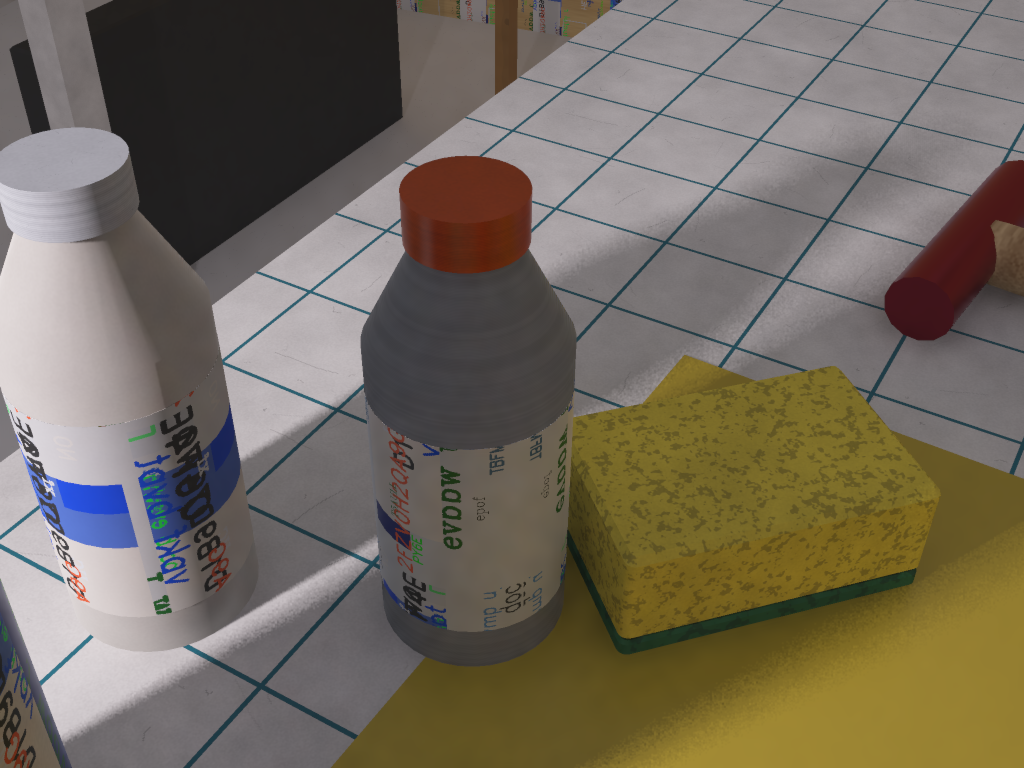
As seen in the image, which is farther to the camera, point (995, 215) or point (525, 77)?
point (525, 77)

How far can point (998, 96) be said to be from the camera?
2.040 feet

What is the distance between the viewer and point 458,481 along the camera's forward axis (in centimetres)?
29.7

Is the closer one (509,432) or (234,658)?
(509,432)

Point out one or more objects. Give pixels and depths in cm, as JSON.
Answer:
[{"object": "bottle", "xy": [119, 399], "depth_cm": 29.0}]

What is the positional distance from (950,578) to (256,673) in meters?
0.205

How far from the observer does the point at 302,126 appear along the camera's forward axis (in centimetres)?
223.6

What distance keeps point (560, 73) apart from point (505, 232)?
392 millimetres

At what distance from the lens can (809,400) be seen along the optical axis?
1.220ft

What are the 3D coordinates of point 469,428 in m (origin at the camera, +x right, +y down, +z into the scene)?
(-0.010, 0.010, 0.286)

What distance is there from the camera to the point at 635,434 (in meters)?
0.359

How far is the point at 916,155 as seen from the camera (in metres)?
0.573

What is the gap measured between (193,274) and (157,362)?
29 mm

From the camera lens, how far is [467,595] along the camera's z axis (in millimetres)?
323

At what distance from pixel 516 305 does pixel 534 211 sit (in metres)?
0.258

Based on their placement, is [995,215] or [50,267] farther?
[995,215]

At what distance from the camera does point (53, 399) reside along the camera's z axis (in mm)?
288

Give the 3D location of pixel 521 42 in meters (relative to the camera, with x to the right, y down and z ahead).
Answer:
(0.022, -0.784, 2.819)
